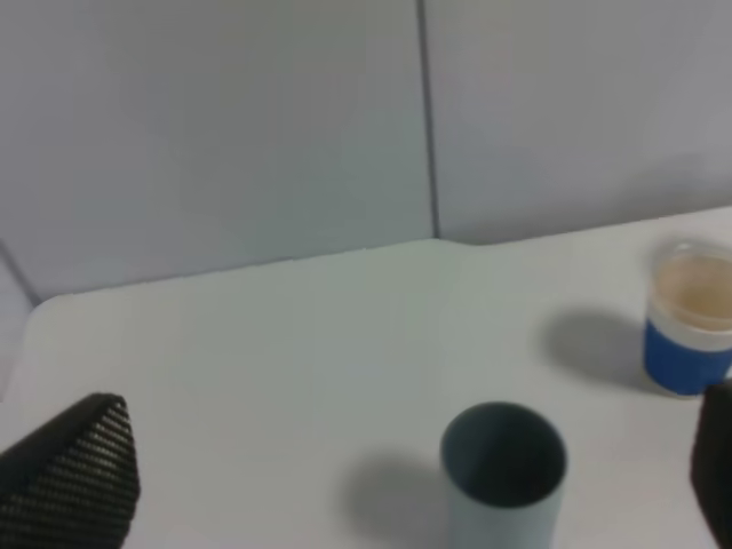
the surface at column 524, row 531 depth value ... 15.6 inches
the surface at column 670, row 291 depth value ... 21.2 inches
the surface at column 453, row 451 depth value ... 16.7 inches
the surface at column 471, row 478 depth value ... 17.7 inches
